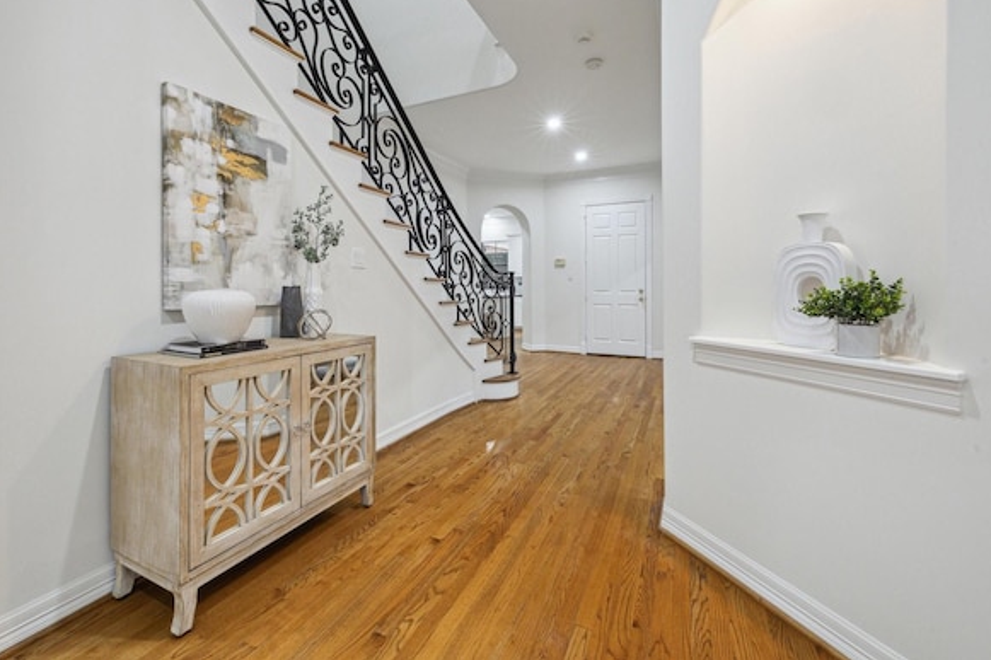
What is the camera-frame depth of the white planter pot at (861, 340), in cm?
131.9
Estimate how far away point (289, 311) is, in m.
2.174
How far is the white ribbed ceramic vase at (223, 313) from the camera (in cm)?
161.2
